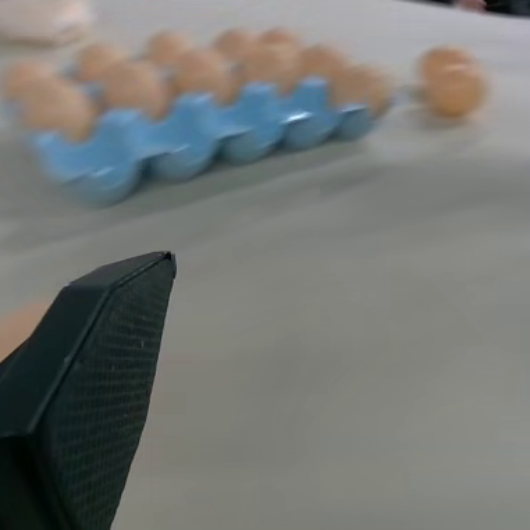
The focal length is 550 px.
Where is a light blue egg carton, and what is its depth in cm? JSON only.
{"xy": [130, 149], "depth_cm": 29.5}
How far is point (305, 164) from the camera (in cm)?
36.1
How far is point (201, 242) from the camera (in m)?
0.279
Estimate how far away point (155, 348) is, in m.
0.092
